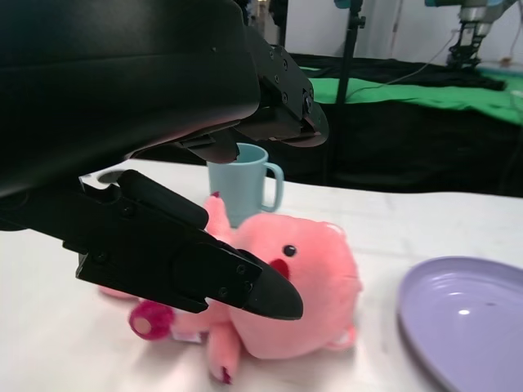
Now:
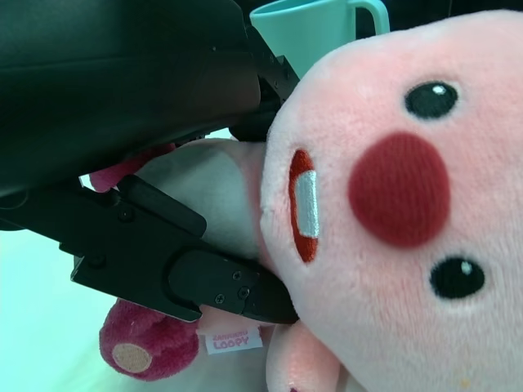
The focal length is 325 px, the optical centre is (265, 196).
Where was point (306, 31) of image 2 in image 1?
[238, 173]
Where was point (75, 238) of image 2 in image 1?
on the gripper
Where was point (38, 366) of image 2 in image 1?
[76, 365]
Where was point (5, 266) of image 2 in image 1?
[17, 307]
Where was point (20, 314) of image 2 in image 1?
[47, 337]
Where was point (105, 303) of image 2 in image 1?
[112, 330]
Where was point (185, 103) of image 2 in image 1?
on the gripper
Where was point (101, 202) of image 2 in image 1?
on the gripper
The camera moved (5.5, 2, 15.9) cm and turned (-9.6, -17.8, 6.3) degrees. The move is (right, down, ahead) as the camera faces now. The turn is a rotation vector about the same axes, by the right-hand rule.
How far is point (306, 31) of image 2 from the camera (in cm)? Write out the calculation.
Match in image 1: (238, 173)
Lens distortion: small
With the camera's turn undone = (238, 173) rotated by (9.6, 17.8, -6.3) degrees = (335, 113)
Parallax in y = 113 - 31 = 82 px
Pixels from centre = 113 - 196 = -83 px
Depth = (focal length * move down - pixels from centre * move ahead) / parallax = (325 * 2 - (-83) * 15.9) / 82 = (650 - (-1319.7)) / 82 = 1969.7 / 82 = 24.0 cm
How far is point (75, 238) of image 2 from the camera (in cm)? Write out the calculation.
Match in image 1: it moves with the camera, so can't triangulate
Depth by eye ~ 7.2 cm
